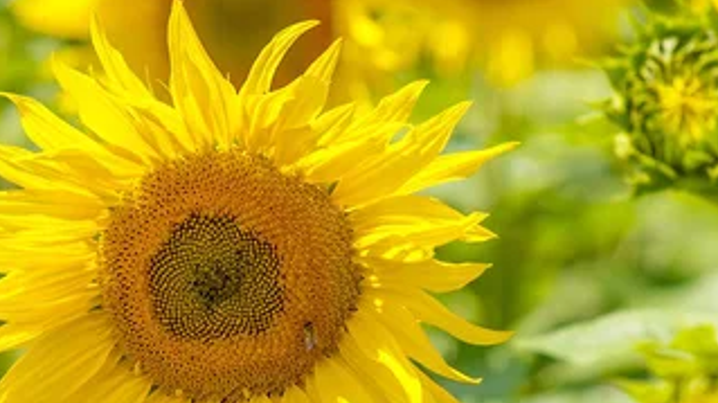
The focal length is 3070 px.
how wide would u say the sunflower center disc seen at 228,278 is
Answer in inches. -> 3
